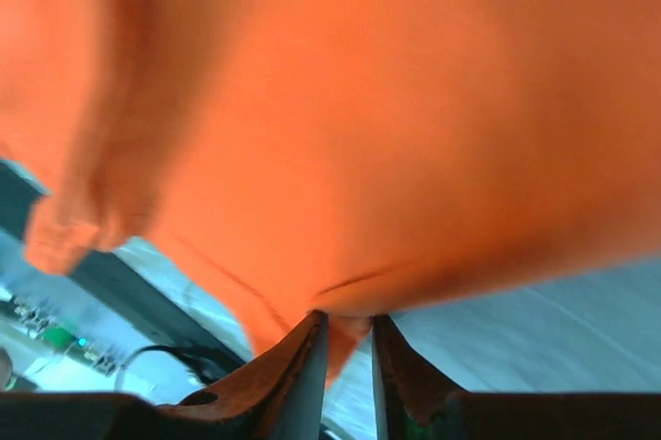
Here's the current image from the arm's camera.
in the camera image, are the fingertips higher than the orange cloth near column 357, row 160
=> no
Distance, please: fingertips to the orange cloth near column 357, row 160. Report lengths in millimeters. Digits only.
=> 64
